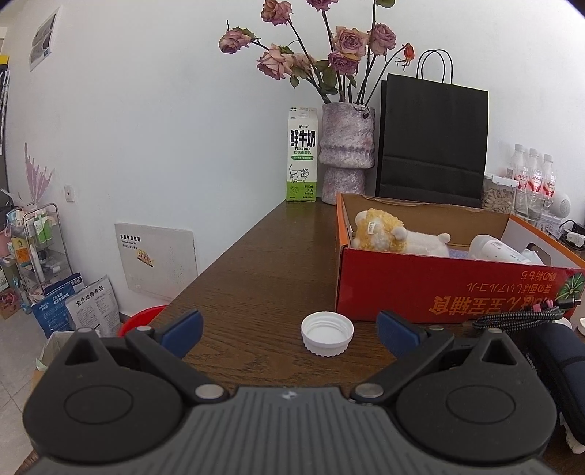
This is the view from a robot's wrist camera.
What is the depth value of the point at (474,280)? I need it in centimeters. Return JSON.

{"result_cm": 20.1}

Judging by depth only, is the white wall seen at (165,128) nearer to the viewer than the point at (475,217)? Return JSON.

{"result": false}

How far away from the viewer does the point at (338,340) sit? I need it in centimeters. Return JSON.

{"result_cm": 20.0}

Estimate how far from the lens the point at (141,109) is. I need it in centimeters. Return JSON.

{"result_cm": 79.0}

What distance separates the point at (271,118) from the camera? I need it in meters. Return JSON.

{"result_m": 0.711}

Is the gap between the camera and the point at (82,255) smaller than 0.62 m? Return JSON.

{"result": false}

